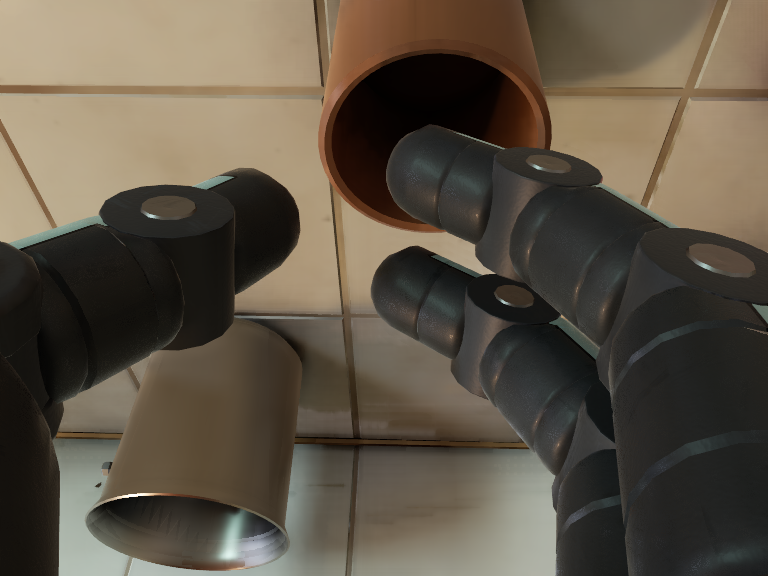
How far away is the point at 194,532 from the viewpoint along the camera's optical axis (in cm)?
38.9

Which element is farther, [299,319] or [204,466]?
[299,319]

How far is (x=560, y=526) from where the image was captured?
101 millimetres

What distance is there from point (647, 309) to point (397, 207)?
0.141 meters

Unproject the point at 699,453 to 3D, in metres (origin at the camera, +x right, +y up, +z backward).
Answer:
(0.031, -0.016, -0.063)

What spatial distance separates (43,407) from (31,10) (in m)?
0.215

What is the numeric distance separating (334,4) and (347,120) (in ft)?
0.172

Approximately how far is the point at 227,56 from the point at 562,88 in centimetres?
13.8

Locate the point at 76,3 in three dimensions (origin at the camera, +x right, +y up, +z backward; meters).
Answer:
(-0.118, 0.109, -0.248)

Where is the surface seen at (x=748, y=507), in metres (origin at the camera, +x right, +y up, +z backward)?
(0.030, -0.018, -0.054)

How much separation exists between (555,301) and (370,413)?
0.367 meters

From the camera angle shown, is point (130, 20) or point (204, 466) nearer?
point (130, 20)

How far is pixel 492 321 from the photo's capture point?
0.135 meters

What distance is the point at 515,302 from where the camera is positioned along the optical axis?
0.139 meters

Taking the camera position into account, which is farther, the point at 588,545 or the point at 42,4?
the point at 42,4

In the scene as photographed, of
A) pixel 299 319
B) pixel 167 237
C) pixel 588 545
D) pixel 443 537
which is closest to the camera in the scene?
pixel 588 545

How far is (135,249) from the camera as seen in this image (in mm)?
109

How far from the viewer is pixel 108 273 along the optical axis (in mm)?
103

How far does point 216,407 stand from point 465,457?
0.220 metres

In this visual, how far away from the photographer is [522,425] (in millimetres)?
125

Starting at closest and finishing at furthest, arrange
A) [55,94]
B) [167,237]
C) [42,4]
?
[167,237] < [42,4] < [55,94]

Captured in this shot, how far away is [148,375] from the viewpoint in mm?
371

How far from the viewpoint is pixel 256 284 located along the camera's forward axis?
36.6cm
